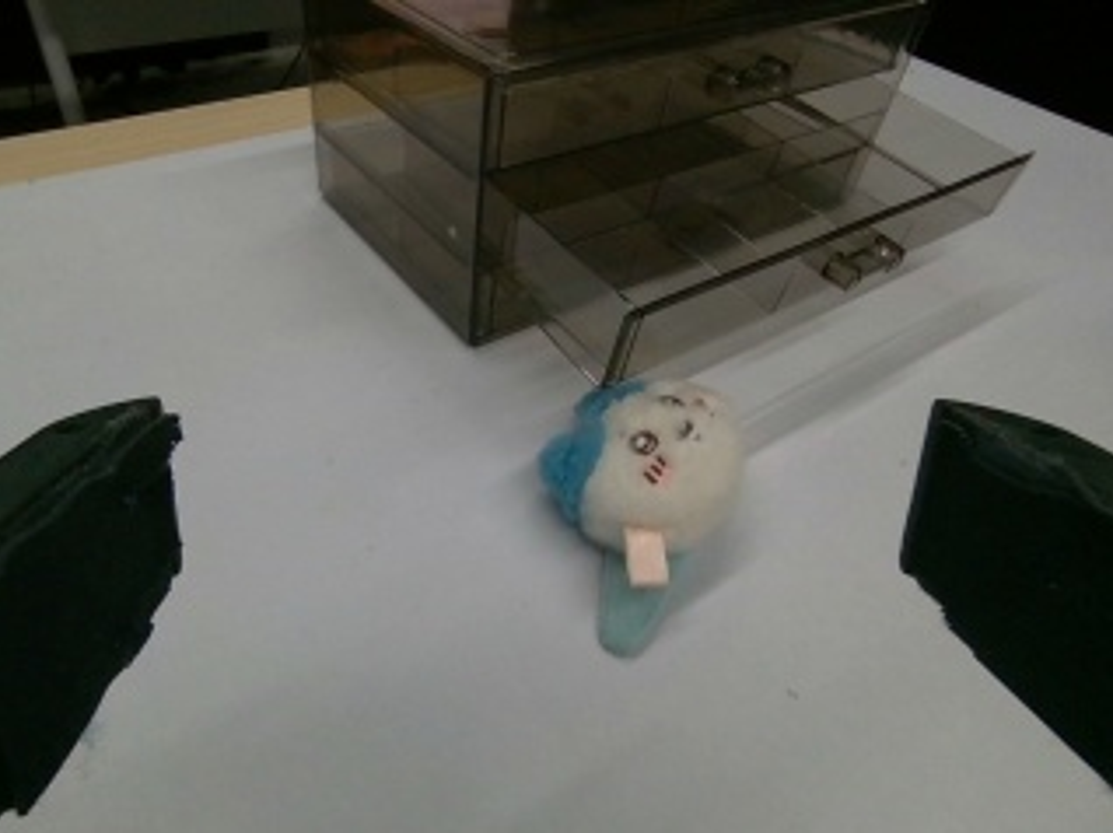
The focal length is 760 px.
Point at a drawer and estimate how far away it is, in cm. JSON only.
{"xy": [719, 218], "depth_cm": 32.0}
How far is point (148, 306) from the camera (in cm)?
29.8
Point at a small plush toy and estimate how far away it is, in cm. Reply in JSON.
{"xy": [642, 467], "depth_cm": 21.4}
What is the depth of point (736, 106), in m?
0.293
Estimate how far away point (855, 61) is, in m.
0.318
